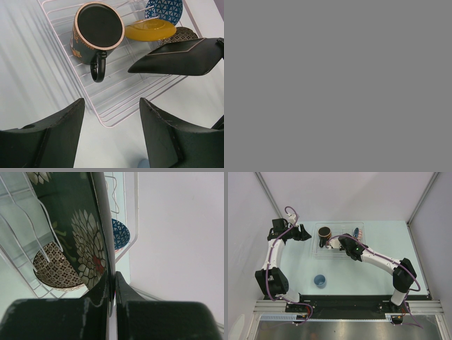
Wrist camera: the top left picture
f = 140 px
Along the approach direction, how far is the dark mug located at <96, 33> past the fingertips?
[1] 15.9 centimeters [2] 7.3 centimeters
[1] 15.9 centimeters
What's the forward offset of the beige patterned bowl located at <180, 34> from the fingertips along the tool axis?
[1] 29.2 centimeters [2] 13.9 centimeters
[1] 29.2 centimeters
By how much, and which way, is the yellow plate located at <150, 29> off to the side of the gripper?
[1] right: 9.7 centimeters [2] left: 9.7 centimeters
[1] right: 9.7 centimeters
Is the blue patterned bowl located at <164, 10> still farther away than 20 centimeters along the line the tool tip is pointing?
[1] No [2] Yes
[2] Yes
what's the side-to-side gap from the fingers to the beige patterned bowl located at <180, 34>
[1] right: 20.3 centimeters [2] left: 20.3 centimeters
[1] right: 20.3 centimeters
